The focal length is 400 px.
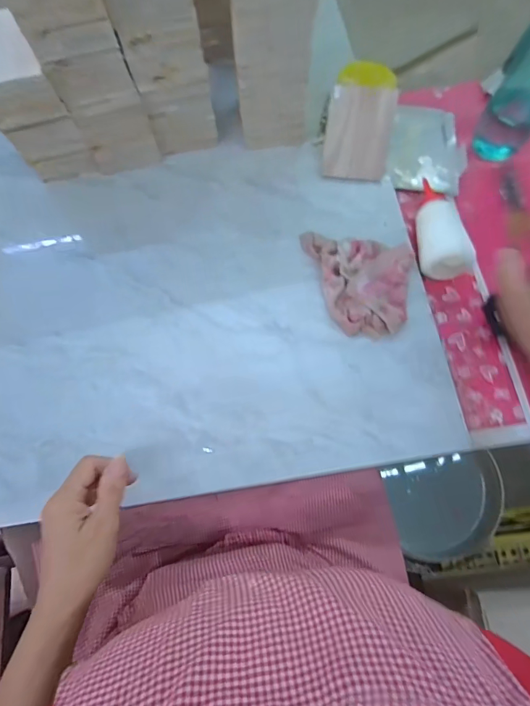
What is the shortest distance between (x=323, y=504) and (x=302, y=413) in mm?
143

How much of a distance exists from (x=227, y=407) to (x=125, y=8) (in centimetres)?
43.9

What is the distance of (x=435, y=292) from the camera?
535 mm

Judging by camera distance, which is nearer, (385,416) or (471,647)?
(471,647)

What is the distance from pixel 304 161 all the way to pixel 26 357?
469 millimetres

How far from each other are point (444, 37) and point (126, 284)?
0.676 meters

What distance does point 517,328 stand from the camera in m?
0.401

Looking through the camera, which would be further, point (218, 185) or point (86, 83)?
point (218, 185)

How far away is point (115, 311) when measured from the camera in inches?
20.59

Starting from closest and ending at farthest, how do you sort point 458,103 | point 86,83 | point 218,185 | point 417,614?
point 417,614
point 86,83
point 218,185
point 458,103

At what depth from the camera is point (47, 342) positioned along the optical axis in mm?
509

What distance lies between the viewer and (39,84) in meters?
0.455

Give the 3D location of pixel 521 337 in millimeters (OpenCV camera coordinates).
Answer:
(258, -15, 400)

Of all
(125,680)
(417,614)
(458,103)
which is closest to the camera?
(125,680)

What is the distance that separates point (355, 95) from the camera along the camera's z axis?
20.89 inches

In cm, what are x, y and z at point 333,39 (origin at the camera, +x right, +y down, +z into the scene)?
(11.1, -51.0, 64.7)

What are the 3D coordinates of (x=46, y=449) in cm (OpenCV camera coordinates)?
(-26.6, 11.8, 48.5)

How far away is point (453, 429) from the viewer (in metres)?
0.470

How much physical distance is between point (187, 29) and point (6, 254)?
0.360 meters

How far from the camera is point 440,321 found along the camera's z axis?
524 mm

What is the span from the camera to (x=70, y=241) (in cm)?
56.2

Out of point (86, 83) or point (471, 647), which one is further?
point (86, 83)

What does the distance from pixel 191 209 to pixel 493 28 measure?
1.906 ft
